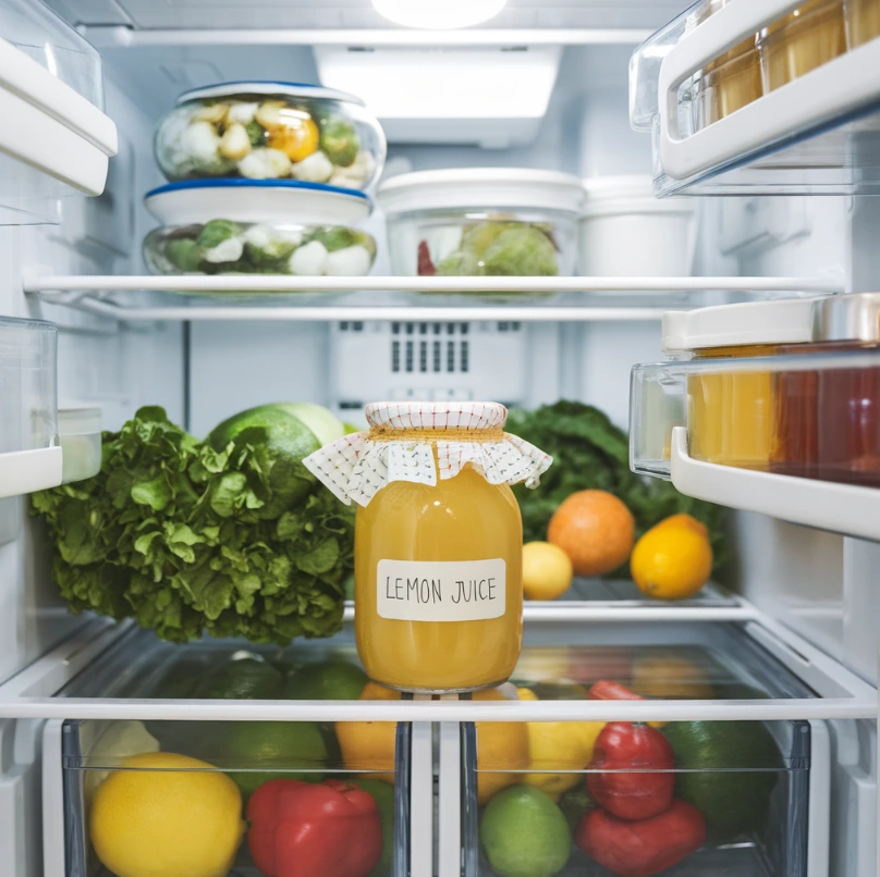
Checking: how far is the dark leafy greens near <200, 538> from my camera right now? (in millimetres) About 912mm.
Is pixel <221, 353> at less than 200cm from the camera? yes
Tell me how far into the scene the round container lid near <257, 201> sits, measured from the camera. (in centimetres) I'd estimate 97.8cm.
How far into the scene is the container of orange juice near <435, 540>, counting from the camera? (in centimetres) Approximately 86.9cm.
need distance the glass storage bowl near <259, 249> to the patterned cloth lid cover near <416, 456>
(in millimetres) Straight line: 223mm.
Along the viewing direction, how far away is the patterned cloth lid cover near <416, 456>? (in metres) Around 0.854m.
